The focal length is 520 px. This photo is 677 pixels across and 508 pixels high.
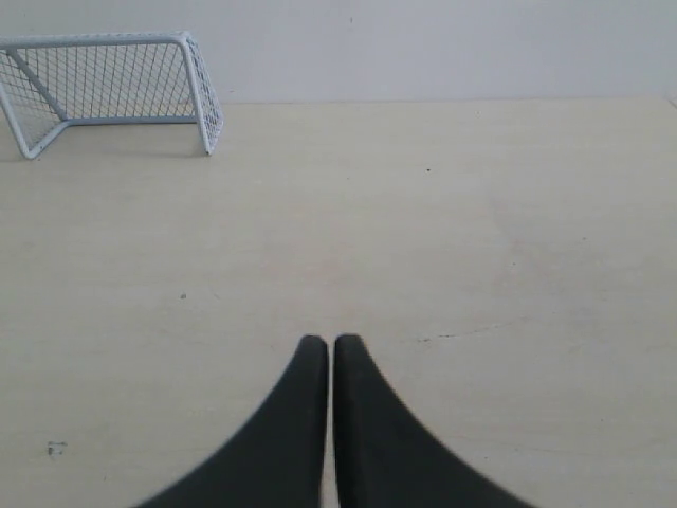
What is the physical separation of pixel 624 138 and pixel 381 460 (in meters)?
0.621

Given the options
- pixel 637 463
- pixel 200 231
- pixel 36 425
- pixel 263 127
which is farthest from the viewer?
pixel 263 127

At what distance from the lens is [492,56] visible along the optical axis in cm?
65.3

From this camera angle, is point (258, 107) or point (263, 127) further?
point (258, 107)

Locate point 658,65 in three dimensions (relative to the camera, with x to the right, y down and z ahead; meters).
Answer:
(0.399, -0.209, 0.654)

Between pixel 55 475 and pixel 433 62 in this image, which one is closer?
pixel 55 475

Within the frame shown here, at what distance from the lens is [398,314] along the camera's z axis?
1.206ft

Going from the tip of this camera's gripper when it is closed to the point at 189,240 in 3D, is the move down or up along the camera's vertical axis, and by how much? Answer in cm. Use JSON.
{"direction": "up", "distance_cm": 2.5}

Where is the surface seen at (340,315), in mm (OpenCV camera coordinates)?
(2, 59, 368)

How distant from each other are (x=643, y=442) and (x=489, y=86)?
497mm

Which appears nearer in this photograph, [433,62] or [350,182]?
[350,182]

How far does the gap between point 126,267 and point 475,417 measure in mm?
287

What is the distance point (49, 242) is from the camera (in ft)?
1.479

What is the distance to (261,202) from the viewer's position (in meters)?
0.495

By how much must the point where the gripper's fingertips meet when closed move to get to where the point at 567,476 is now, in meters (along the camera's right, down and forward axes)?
(0.119, 0.093, 0.150)

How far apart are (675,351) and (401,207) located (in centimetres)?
23.5

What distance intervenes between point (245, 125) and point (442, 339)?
1.323ft

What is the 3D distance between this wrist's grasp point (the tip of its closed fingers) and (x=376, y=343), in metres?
0.232

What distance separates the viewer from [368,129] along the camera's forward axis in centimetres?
62.5

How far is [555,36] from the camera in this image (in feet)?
2.089

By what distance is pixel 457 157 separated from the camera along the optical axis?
56.1cm

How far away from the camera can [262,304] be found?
38.1 centimetres

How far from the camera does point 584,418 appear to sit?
297 mm

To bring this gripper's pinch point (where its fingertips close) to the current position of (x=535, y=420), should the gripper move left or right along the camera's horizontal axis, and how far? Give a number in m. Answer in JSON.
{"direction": "right", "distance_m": 0.113}

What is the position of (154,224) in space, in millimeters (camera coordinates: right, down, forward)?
(-163, -7, 469)

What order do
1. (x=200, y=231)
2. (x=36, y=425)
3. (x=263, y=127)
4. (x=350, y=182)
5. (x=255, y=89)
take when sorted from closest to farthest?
(x=36, y=425) → (x=200, y=231) → (x=350, y=182) → (x=263, y=127) → (x=255, y=89)

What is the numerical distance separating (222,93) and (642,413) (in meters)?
0.590
